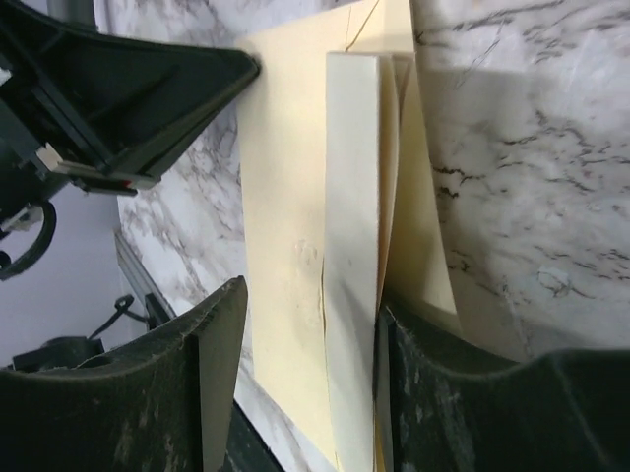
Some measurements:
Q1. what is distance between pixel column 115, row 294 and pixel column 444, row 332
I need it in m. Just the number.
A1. 0.713

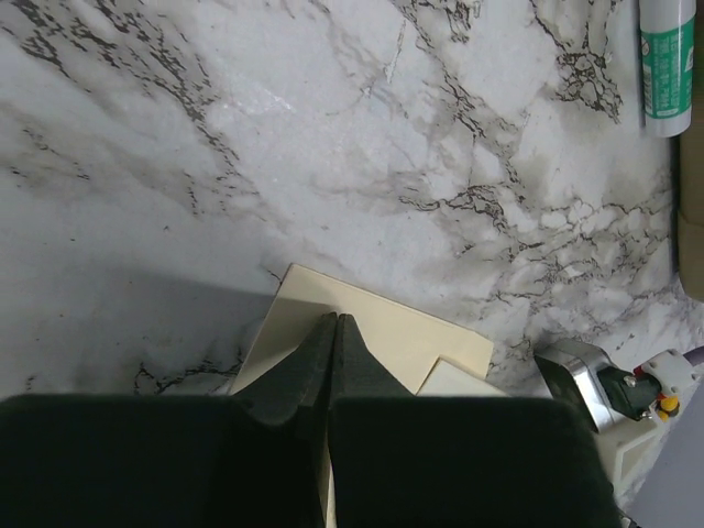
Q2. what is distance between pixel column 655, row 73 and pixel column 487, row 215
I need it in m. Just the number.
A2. 0.114

